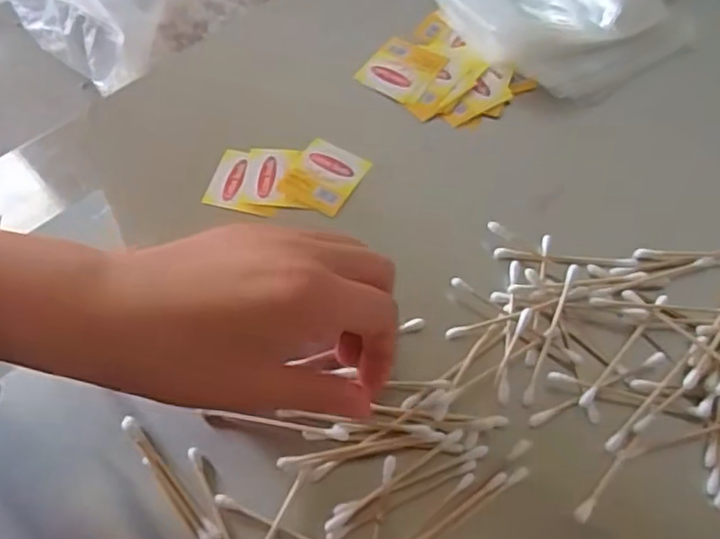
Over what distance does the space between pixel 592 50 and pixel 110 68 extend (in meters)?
0.729

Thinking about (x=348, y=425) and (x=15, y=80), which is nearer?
(x=348, y=425)

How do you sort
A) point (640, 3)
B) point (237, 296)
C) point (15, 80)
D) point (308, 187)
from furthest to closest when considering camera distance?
1. point (15, 80)
2. point (640, 3)
3. point (308, 187)
4. point (237, 296)

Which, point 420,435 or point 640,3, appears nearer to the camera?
point 420,435

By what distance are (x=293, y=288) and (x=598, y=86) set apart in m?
0.248

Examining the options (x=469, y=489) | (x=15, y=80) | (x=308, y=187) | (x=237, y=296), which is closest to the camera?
(x=237, y=296)

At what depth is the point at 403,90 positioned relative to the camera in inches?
15.56

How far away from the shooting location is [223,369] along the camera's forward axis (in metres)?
0.241

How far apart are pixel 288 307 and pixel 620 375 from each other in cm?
16.6

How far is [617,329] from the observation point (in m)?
0.326

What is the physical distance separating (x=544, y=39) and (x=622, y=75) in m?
0.054

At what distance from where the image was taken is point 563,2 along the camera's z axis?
416 millimetres

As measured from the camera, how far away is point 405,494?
0.947 ft

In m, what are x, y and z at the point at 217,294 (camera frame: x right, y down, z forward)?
(-0.052, 0.009, 0.236)

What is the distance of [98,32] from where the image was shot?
88.0 centimetres

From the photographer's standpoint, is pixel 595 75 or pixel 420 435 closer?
pixel 420 435

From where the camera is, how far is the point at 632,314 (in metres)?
0.310

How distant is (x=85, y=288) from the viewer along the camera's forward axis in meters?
0.231

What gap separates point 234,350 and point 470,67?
0.252m

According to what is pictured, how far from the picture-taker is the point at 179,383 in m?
0.239

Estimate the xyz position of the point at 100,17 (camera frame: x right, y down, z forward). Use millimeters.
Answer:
(-352, -343, 880)

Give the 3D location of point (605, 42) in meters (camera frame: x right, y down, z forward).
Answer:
(0.151, -0.139, 0.397)

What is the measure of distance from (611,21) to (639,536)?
0.305 meters
